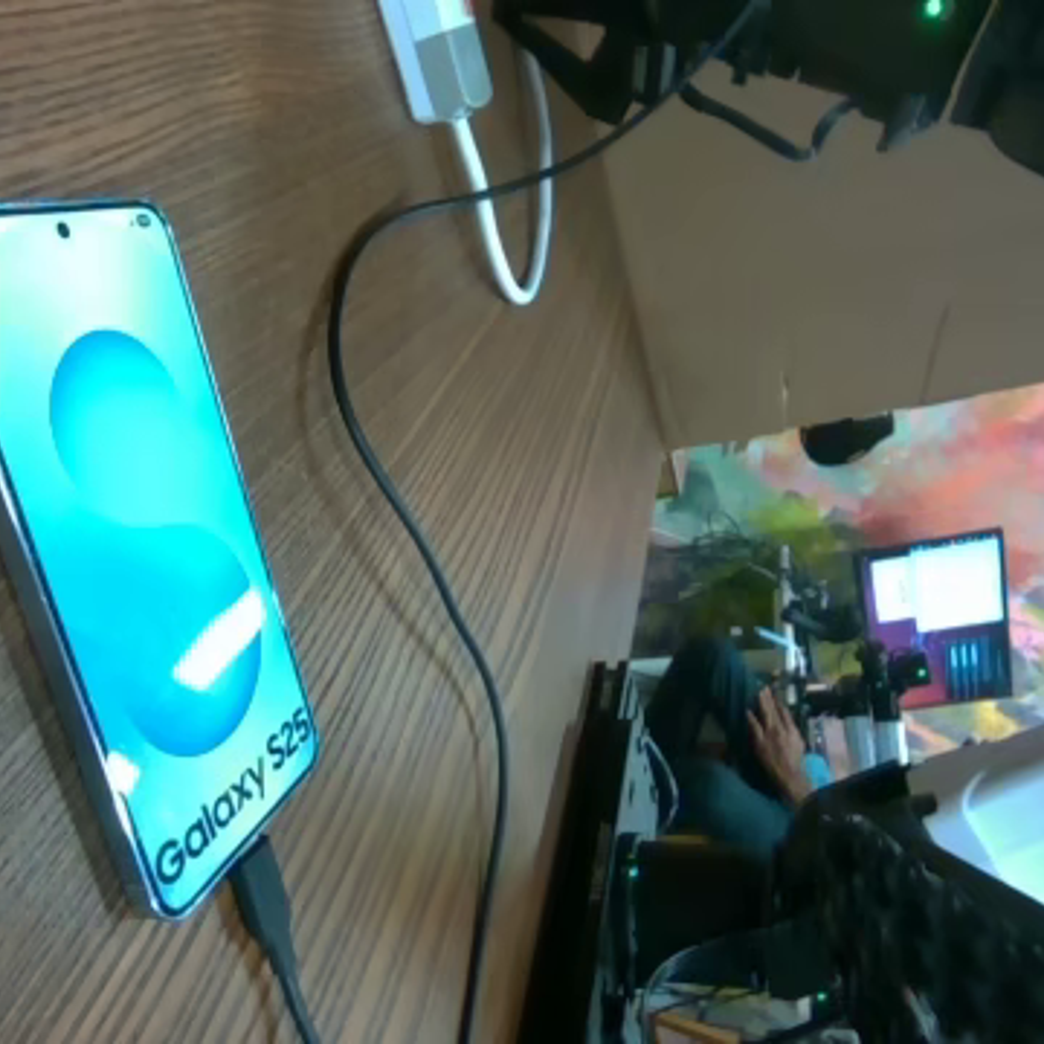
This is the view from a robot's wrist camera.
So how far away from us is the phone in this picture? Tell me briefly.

Around 18 cm.

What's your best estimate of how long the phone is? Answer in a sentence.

It measures roughly 14 cm.

